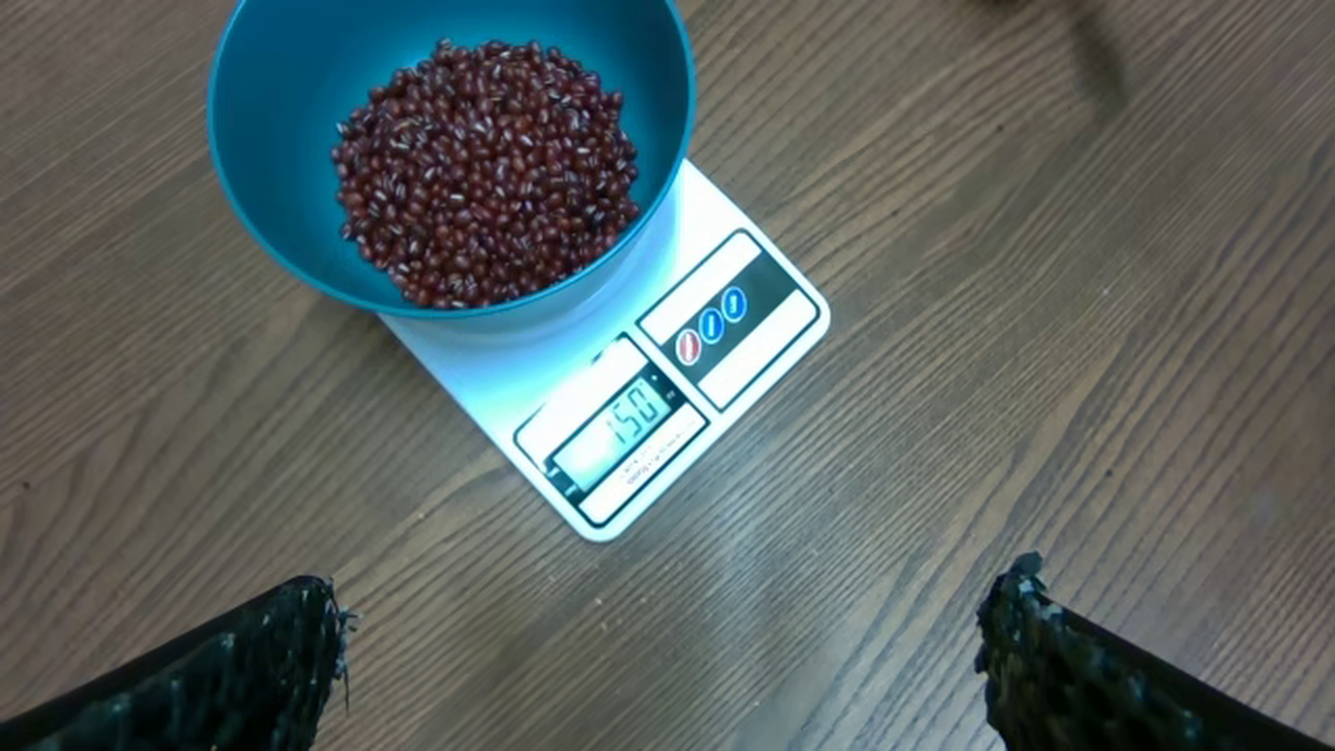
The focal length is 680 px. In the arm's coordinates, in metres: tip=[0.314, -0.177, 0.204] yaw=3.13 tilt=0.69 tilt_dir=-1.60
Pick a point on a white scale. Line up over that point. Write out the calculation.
White scale: at (605, 389)
Going straight down, the gripper lands at: (655, 566)
Error right in the picture ≈ -0.023 m
Error up in the picture ≈ 0.076 m
Picture right, in the arm's axes = (cos(yaw), sin(yaw)) = (cos(3.13), sin(3.13)) = (-1.000, 0.012)
Picture up, in the arm's axes = (-sin(yaw), cos(yaw)) = (-0.012, -1.000)
Move = error right × picture right + error up × picture up = -0.023 × (-1.000, 0.012) + 0.076 × (-0.012, -1.000) = (0.022, -0.076) m
Goal = tip + move = (0.314, -0.177) + (0.022, -0.076) = (0.336, -0.253) m
Distance to move = √(0.022² + (-0.076)²) = 0.079 m
Lined up already (within 0.02 m)? 0.079 ≥ 0.02, so no
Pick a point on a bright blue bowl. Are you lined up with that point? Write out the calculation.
Bright blue bowl: at (307, 51)
Going straight down, the gripper lands at: (655, 566)
Error right in the picture ≈ -0.140 m
Error up in the picture ≈ 0.195 m
Picture right, in the arm's axes = (cos(yaw), sin(yaw)) = (cos(3.13), sin(3.13)) = (-1.000, 0.012)
Picture up, in the arm's axes = (-sin(yaw), cos(yaw)) = (-0.012, -1.000)
Move = error right × picture right + error up × picture up = -0.140 × (-1.000, 0.012) + 0.195 × (-0.012, -1.000) = (0.138, -0.197) m
Goal = tip + move = (0.314, -0.177) + (0.138, -0.197) = (0.452, -0.374) m
Distance to move = √(0.138² + (-0.197)²) = 0.241 m
Lined up (within 0.02 m)? 0.241 ≥ 0.02, so no
